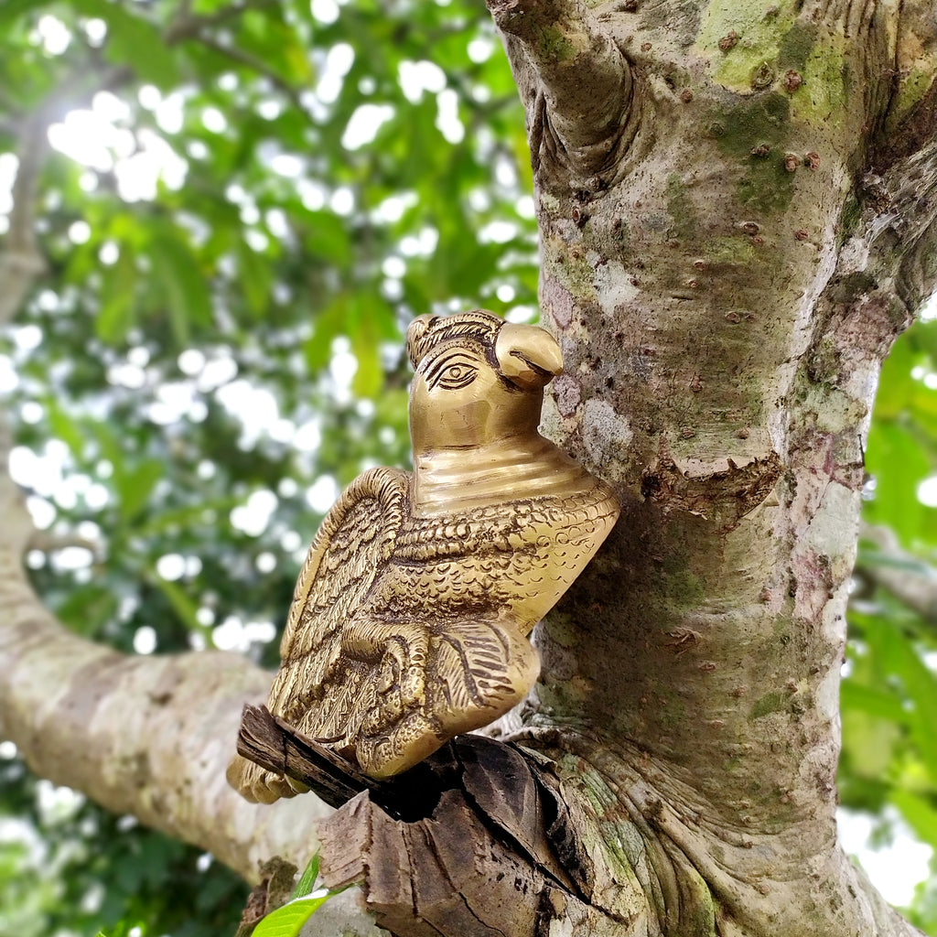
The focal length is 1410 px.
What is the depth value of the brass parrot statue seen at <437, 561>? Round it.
Approx. 38 centimetres
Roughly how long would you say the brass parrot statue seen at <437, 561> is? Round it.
Approx. 15 centimetres
